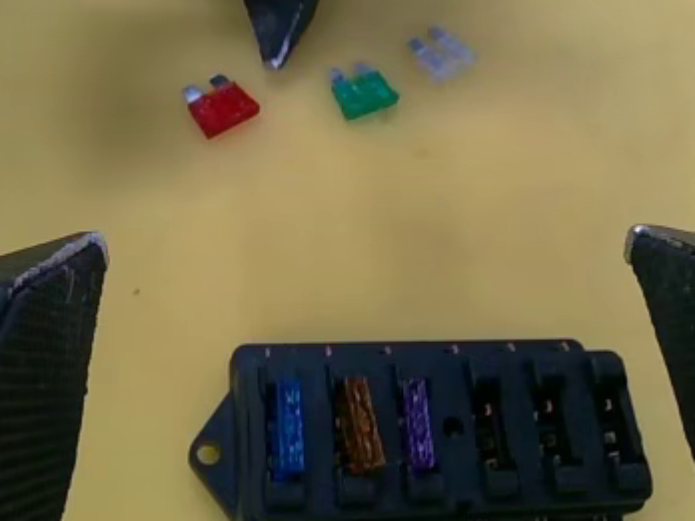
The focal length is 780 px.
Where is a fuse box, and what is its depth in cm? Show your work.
Location: (458, 488)
Edges: (190, 460), (639, 445)
Apparent span = √((639 - 190)² + (460 - 445)²) = 449 px
Real span ≈ 10.2 cm
Distance = focal length · real span / apparent span = 780 · 10.2 / 449 = 17.7 cm
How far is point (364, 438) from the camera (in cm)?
16.5
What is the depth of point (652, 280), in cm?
10.2
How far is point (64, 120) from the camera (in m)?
0.221
